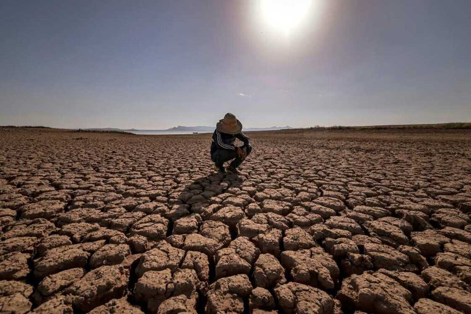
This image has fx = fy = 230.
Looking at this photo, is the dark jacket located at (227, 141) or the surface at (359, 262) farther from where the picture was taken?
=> the dark jacket located at (227, 141)
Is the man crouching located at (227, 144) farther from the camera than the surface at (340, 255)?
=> yep
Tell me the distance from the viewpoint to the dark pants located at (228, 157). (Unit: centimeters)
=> approx. 370.6 centimeters
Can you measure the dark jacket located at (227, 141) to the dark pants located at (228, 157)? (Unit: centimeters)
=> approx. 26.1 centimeters
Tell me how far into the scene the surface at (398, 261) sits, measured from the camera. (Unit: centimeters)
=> approx. 170.7 centimeters
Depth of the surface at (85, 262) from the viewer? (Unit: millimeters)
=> approx. 1661 millimeters
